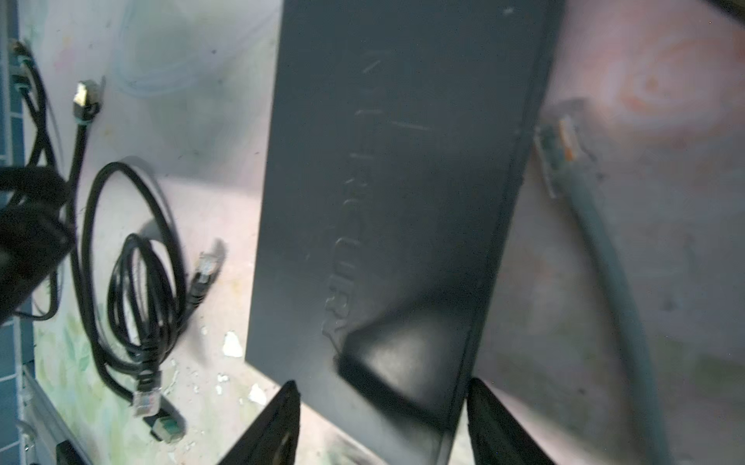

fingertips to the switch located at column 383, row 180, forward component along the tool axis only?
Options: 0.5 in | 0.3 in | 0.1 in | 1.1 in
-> 1.1 in
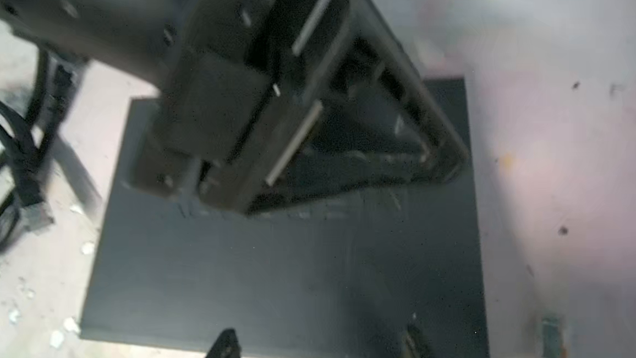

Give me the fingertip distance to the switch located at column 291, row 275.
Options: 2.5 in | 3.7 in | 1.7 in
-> 2.5 in
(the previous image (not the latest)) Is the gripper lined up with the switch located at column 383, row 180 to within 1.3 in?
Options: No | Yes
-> No
